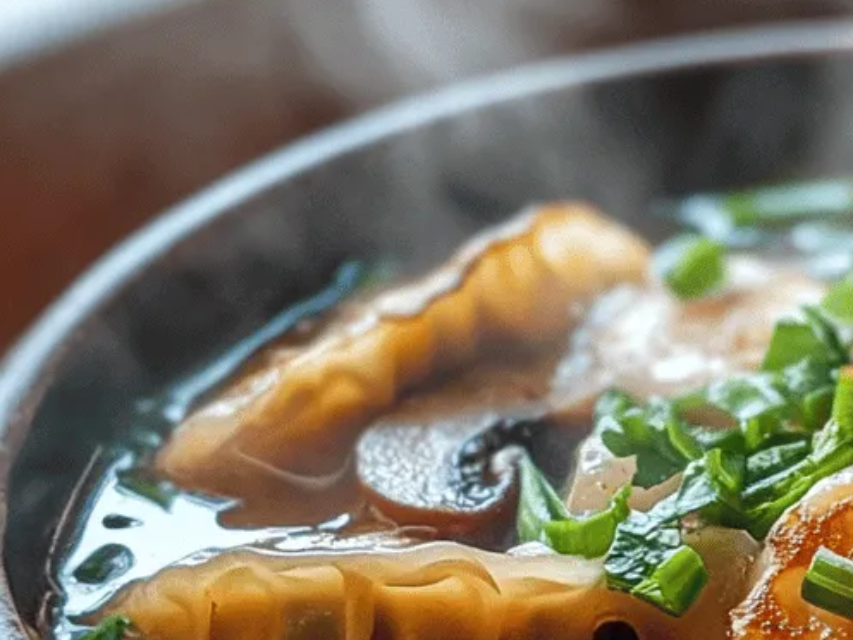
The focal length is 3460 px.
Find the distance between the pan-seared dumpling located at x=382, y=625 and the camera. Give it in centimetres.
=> 38.5
